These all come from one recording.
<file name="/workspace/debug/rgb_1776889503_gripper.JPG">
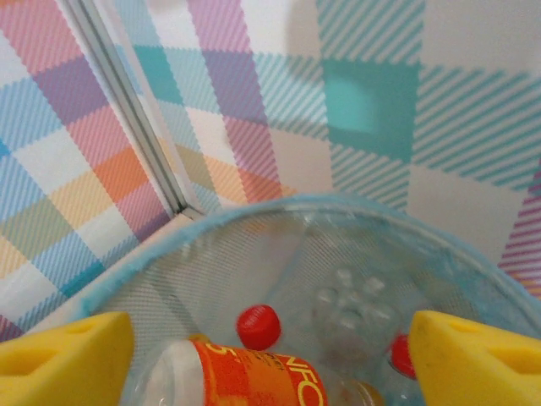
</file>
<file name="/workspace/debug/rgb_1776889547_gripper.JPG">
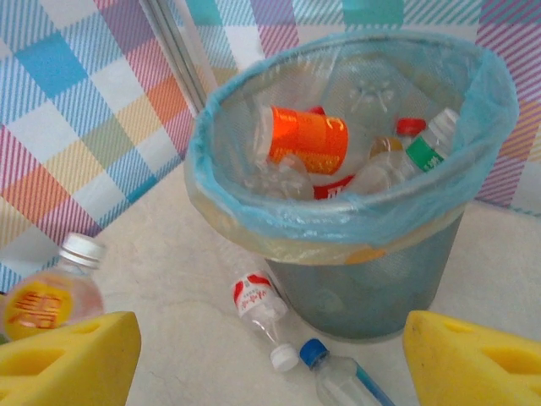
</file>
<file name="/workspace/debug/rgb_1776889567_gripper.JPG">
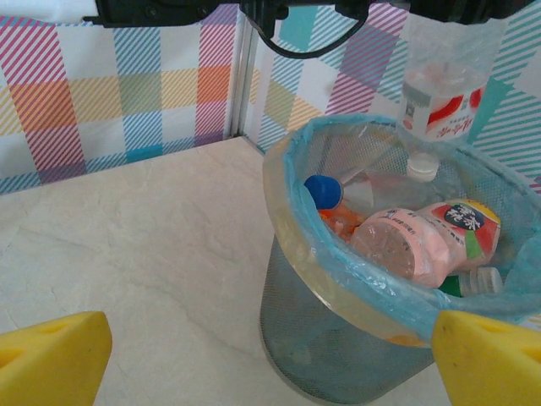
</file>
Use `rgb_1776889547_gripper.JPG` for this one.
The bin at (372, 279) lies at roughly 30 cm from the camera.
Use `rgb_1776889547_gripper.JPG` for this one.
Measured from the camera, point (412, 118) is 37 cm away.
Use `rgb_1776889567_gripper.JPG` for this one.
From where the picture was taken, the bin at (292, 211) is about 25 cm away.
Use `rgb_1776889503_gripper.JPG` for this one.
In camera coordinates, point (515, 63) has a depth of 20 cm.
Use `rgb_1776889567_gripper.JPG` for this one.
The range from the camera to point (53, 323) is 8 cm.
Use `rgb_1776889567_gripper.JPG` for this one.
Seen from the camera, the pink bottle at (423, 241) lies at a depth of 23 cm.
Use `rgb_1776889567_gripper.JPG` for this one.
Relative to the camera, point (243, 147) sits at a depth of 82 cm.
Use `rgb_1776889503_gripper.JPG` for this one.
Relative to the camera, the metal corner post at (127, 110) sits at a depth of 61 cm.
